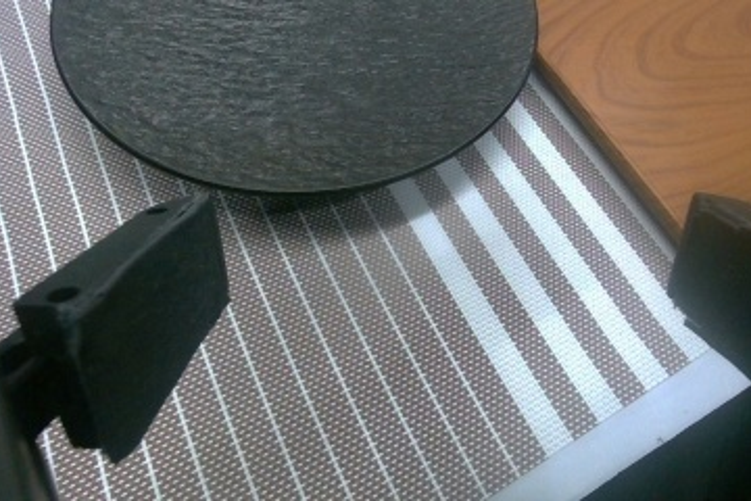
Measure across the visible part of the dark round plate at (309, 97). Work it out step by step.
True size ≈ 16.9 cm
Edge pixels: (74, 97), (514, 97)
Apparent size = 514 − 74 = 440 px
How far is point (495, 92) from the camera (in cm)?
18.7
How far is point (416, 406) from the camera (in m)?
0.155
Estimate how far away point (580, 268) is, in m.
0.184
